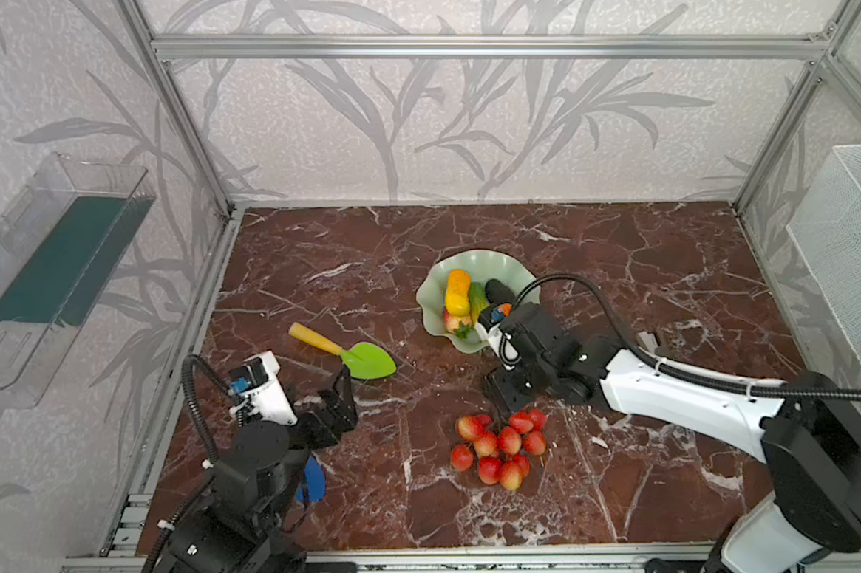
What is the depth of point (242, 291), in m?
1.093
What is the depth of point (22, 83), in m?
0.711
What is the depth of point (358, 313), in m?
1.055
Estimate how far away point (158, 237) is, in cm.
103.2
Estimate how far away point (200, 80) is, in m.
1.027
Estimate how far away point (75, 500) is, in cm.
80.3
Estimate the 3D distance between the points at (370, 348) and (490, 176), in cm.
47.6
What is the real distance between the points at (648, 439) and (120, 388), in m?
0.883
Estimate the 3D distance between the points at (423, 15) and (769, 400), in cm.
78.7
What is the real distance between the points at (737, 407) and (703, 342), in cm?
56.4
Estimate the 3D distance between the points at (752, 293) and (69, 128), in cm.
122.6
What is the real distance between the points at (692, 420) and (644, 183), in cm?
80.4
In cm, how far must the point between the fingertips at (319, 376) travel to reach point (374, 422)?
20.4
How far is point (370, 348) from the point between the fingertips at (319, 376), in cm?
24.7
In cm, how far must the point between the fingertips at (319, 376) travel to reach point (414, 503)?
25.9
